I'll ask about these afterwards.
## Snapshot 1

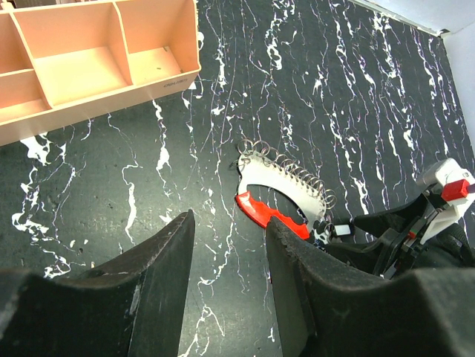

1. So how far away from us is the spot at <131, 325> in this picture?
6.1 centimetres
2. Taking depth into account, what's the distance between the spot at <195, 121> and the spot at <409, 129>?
44.9 centimetres
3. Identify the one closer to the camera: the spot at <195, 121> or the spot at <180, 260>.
the spot at <180, 260>
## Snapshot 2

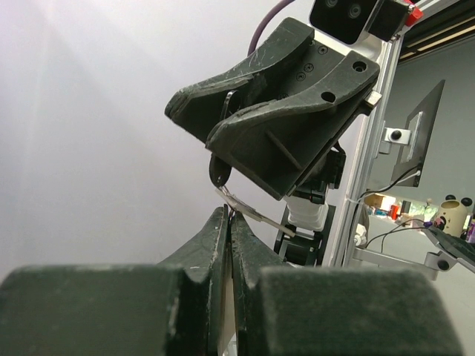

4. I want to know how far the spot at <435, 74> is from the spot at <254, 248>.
430.1 centimetres
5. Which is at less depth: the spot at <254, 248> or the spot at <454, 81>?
the spot at <254, 248>
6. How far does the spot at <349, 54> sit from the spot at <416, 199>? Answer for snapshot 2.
367.9 centimetres
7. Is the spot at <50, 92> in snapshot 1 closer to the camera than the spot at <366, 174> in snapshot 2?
yes
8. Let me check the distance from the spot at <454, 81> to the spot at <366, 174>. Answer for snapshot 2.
333.9 centimetres
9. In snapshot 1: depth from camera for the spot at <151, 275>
7.3 centimetres
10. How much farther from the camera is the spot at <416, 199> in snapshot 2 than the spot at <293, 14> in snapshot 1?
275.0 centimetres
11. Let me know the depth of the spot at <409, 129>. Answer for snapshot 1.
57.0 centimetres
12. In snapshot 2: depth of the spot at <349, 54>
17.3 centimetres
